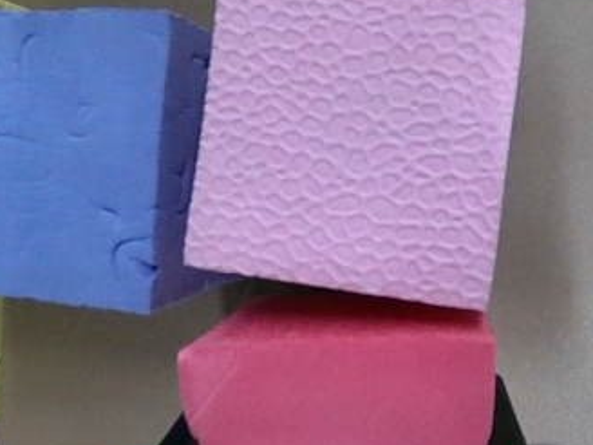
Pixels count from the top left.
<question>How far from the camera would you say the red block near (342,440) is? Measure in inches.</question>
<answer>about 5.3 inches</answer>
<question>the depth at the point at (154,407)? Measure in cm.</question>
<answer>about 21.3 centimetres</answer>
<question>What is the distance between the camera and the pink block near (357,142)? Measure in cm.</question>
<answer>about 12.9 centimetres</answer>
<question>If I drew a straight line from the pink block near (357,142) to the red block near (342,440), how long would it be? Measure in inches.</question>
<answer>about 2.2 inches</answer>
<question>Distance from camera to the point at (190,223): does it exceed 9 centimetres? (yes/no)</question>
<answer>yes</answer>
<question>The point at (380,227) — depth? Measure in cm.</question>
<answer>about 12.9 centimetres</answer>
